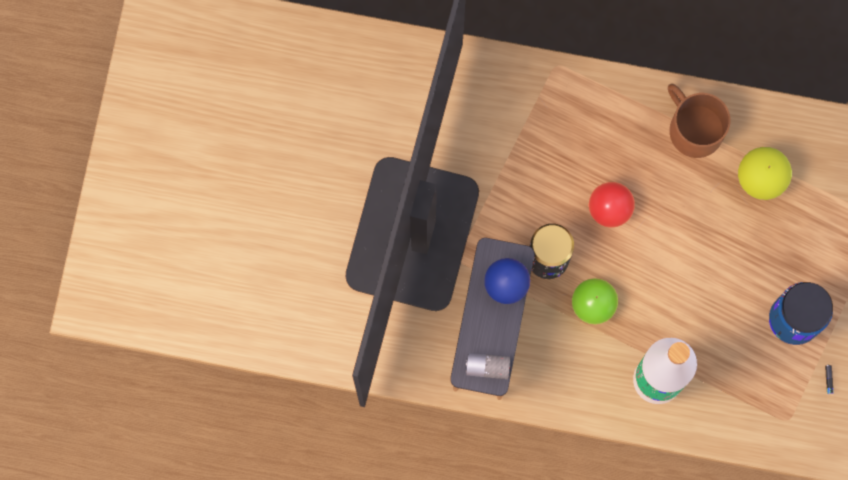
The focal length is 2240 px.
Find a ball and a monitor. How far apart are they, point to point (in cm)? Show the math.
Ball: pixel (507, 281), depth ≈ 321.0 cm
Monitor: pixel (417, 223), depth ≈ 325.3 cm
Difference in the image plane ≈ 15.4 cm
Depth difference = 325.3 - 321.0 = 4.3 cm
Total distance = √(difference in the image plane² + depth difference²) = √(15.4² + 4.3²) = 16.0 cm
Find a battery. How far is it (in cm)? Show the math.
Position in the image: (488, 366)
Edges: (466, 363), (508, 368)
Size in pixels = √((508 - 466)² + (368 - 363)²) = 42 px
Actual size ≈ 6.0 cm
Depth = focal length × actual size / size in pixels = 2240 × 6.0 / 42 = 320.0 cm
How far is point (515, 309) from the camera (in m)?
3.27
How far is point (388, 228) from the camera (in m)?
3.49
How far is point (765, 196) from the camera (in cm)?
345.4
